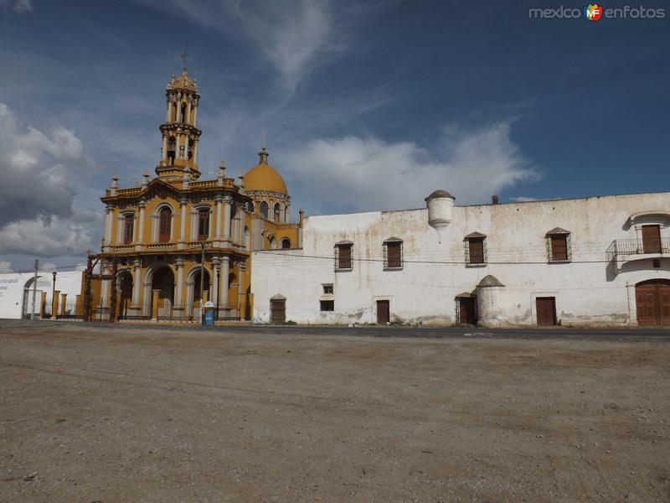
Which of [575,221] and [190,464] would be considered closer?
[190,464]

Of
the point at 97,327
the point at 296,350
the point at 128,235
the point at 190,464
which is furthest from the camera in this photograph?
the point at 128,235

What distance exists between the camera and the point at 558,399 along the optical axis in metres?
7.00

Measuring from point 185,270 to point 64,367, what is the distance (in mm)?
24144

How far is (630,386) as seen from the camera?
778 cm

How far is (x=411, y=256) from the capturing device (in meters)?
27.8

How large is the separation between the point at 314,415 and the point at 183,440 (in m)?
1.85

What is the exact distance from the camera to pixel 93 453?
15.4 feet

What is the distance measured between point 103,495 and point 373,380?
18.7 feet

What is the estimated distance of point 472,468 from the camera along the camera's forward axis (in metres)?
4.34

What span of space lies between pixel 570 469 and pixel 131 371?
28.5 feet

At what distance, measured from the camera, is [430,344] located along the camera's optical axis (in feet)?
45.5

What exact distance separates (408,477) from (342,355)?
7.96 metres

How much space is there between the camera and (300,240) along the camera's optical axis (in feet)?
146

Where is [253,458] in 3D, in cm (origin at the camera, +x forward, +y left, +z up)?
(458, 85, -215)

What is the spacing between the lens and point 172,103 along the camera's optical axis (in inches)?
1582

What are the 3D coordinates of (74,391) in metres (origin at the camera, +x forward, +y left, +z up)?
(7.68, 4.52, -2.43)

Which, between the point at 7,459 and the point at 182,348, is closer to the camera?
the point at 7,459

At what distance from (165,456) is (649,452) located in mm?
5140

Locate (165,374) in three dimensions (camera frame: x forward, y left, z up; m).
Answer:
(9.45, 3.63, -2.62)

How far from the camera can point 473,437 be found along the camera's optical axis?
5285 millimetres

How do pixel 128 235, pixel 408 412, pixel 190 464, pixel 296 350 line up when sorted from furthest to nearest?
pixel 128 235 → pixel 296 350 → pixel 408 412 → pixel 190 464

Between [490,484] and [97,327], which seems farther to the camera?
[97,327]
